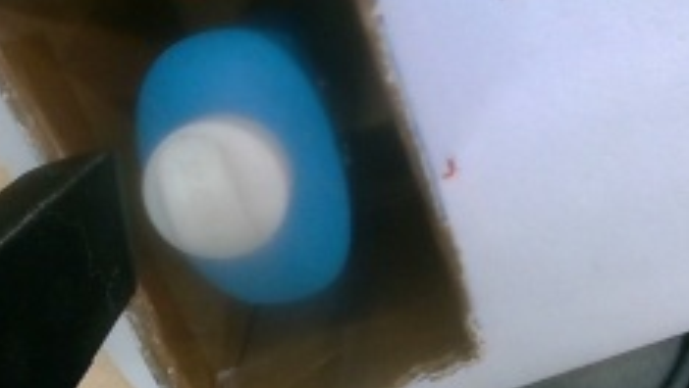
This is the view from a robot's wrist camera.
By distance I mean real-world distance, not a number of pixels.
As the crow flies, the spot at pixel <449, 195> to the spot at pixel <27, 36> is 23 cm.
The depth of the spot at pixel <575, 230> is 35 cm.
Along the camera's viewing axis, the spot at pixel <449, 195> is 35 cm out.
